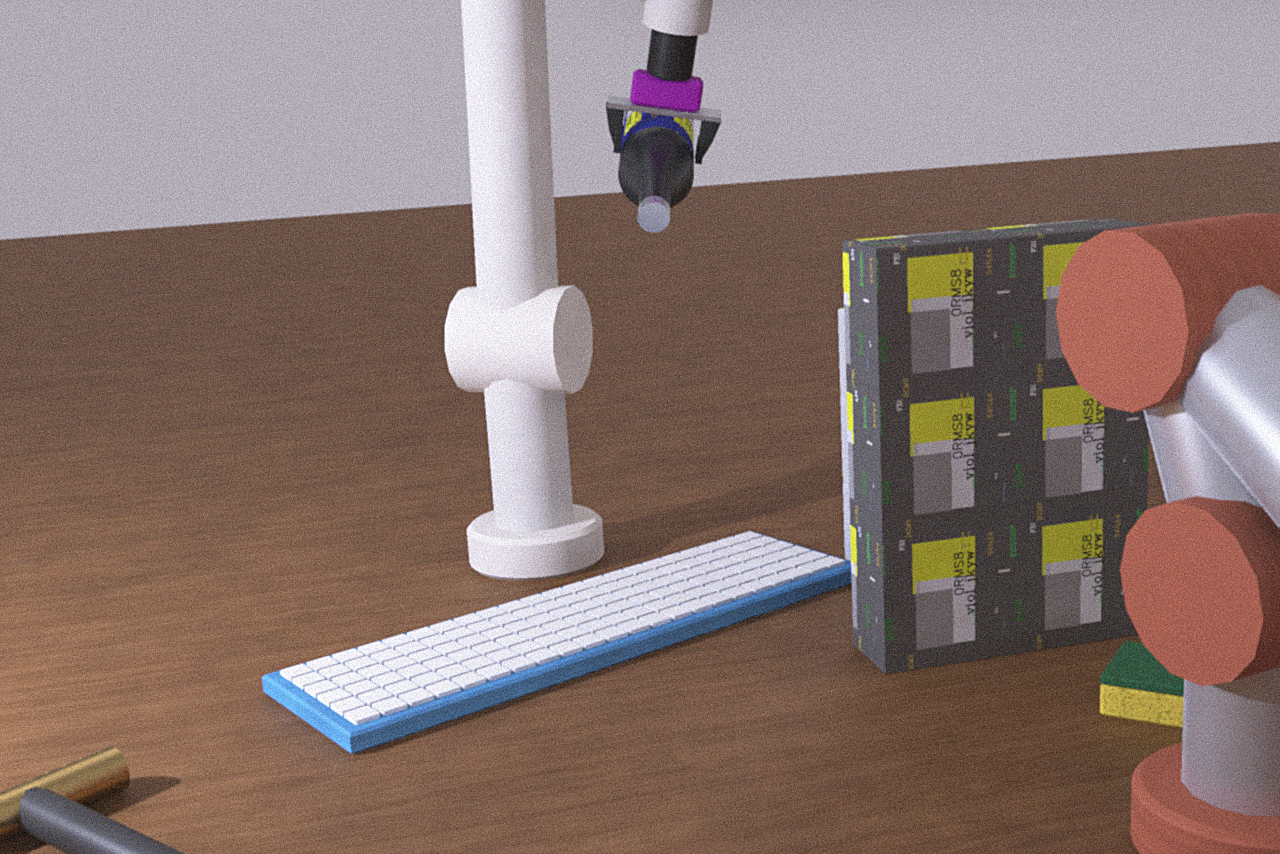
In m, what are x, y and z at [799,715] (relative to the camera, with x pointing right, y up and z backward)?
(0.098, -0.177, -0.908)

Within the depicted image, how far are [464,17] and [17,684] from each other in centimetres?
58.8

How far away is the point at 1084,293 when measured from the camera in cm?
70.6

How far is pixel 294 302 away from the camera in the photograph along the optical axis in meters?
2.931

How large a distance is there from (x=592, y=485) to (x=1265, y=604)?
2.886 feet

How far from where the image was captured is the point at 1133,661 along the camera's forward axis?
893 millimetres

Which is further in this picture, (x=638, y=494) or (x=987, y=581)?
(x=638, y=494)

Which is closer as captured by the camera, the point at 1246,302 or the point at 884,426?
the point at 1246,302

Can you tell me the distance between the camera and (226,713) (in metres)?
0.962

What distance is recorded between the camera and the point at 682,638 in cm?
103.5

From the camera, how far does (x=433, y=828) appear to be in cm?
79.5

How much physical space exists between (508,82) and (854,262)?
1.130 ft

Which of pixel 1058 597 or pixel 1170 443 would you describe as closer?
pixel 1170 443

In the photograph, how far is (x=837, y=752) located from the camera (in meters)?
0.855

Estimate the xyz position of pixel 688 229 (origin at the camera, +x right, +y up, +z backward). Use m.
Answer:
(0.128, 0.521, -3.902)

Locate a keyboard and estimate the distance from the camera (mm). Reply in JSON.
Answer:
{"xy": [548, 638], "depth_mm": 1013}

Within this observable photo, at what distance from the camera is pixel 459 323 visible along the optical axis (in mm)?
1167

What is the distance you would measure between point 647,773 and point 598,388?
1.110m
